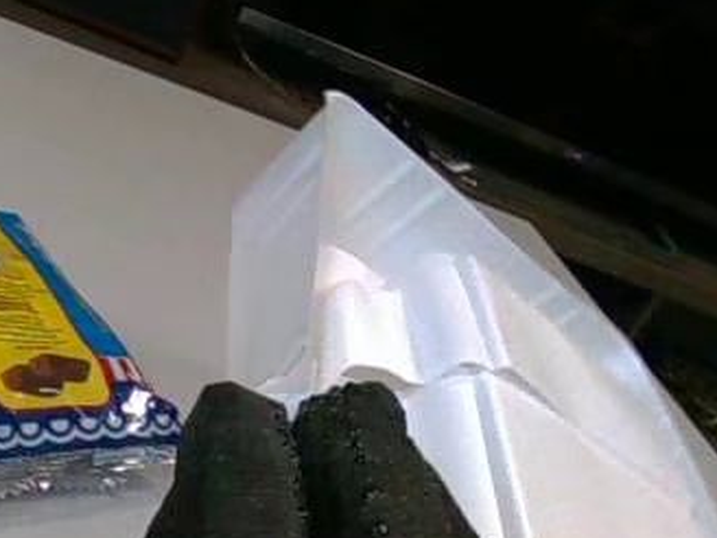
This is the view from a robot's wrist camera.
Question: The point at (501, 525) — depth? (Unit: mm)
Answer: 123

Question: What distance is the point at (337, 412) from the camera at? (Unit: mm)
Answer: 84

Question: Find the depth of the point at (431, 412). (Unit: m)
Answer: 0.142

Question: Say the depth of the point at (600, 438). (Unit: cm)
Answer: 17.9

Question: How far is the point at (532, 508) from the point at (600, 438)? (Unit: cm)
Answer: 5.1

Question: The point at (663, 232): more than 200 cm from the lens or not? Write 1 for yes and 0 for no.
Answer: 0

